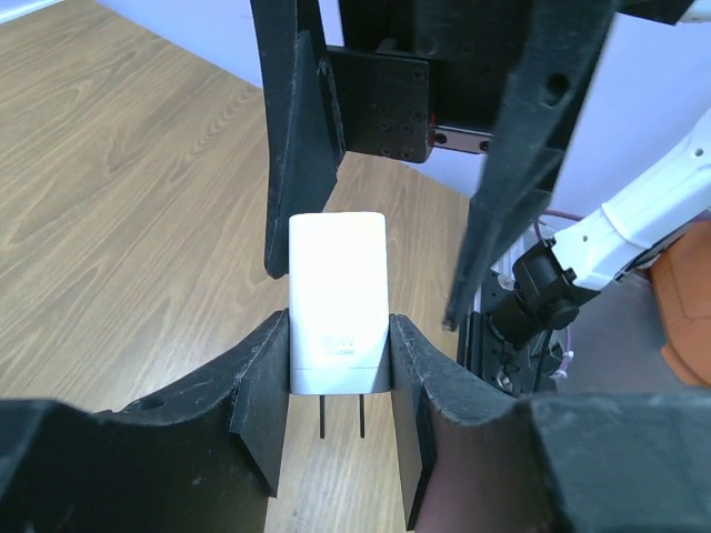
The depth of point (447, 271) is 62.2 cm.
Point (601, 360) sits 63.0 cm from the camera.
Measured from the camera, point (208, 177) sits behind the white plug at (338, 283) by 41.2 cm.
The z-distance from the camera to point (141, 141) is 53.5 cm.
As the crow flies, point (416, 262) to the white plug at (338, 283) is 48.2 cm.
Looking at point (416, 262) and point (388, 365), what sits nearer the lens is point (388, 365).
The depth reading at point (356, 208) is 62.5 cm.
